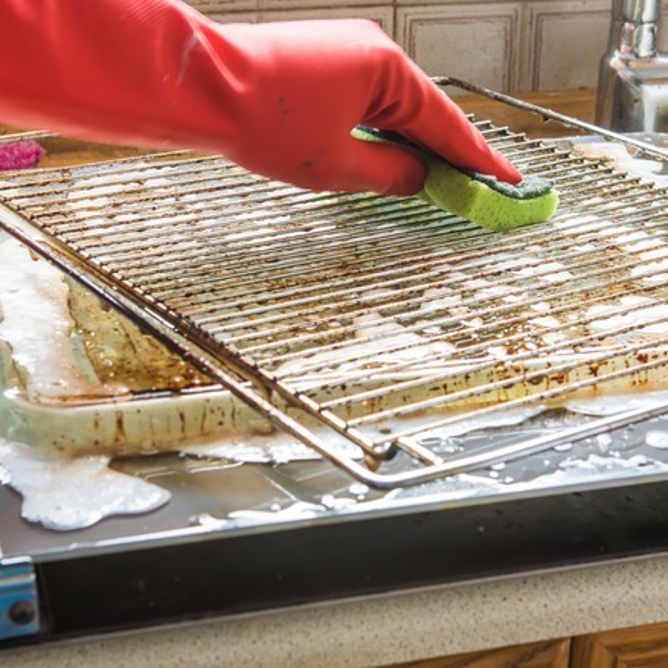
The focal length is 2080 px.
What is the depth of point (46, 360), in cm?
79.8
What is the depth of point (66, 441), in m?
0.759
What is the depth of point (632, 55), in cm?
117.8
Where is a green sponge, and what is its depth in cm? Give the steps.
Location: (478, 191)
Edges: (353, 134), (548, 218)
Span in the image = √((548 − 353)² + (218 − 134)²) = 212 px
Physical span ≈ 9.5 cm
Distance from the camera = focal length × physical span / span in the image = 2080 × 9.5 / 212 = 93.2 cm
